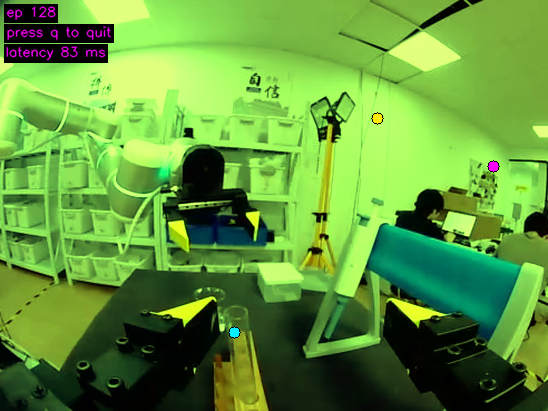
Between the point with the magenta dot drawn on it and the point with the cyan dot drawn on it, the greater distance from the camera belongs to the point with the magenta dot drawn on it.
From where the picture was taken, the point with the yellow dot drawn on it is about 2614 millimetres away.
